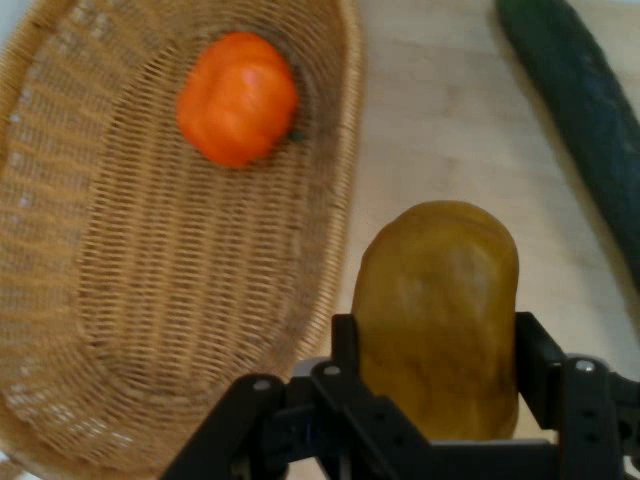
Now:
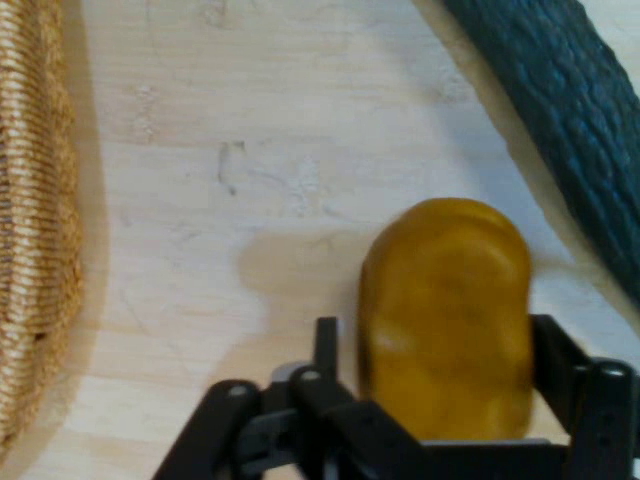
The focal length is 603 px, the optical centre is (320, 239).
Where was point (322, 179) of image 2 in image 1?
hidden
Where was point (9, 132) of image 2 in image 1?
[332, 240]
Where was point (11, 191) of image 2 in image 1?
[325, 272]
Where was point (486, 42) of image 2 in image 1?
[620, 236]
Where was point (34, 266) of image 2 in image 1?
[326, 315]
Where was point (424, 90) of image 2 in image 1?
[572, 256]
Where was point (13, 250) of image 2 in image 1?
[318, 304]
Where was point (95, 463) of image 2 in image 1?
hidden
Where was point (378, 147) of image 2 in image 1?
[534, 286]
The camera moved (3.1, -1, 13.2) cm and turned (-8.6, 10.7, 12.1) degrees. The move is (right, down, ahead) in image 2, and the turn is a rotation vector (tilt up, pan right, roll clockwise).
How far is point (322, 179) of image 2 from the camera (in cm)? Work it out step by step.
In image 1: hidden, so can't triangulate
Depth ≈ 23.1 cm
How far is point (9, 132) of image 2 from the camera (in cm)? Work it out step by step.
In image 1: (332, 240)
Lens distortion: small
With the camera's turn undone = (332, 240) rotated by (8.6, -10.7, -12.1) degrees = (209, 158)
Parallax in x = 209 - 9 = 200 px
Pixels from centre = 209 - 320 = -111 px
Depth = (focal length * move right - pixels from centre * move ahead) / parallax = (603 * 3.1 - (-111) * 13.2) / 200 = (1869.3 - (-1465.2)) / 200 = 3334.5 / 200 = 16.7 cm
